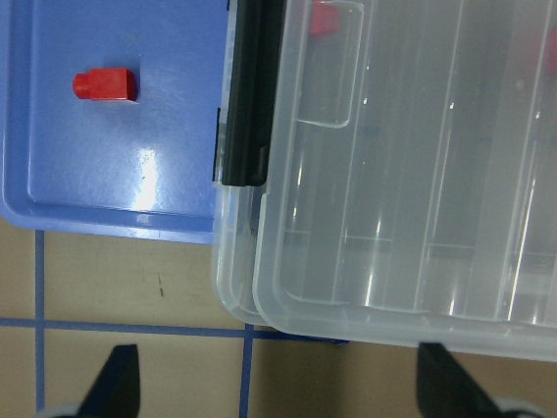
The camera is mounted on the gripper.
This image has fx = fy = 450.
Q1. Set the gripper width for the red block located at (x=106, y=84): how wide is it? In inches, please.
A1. That'd be about 1.3 inches.

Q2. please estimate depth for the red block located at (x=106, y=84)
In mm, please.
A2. Close to 457 millimetres.

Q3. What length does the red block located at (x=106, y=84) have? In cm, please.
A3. Roughly 6.3 centimetres at its longest.

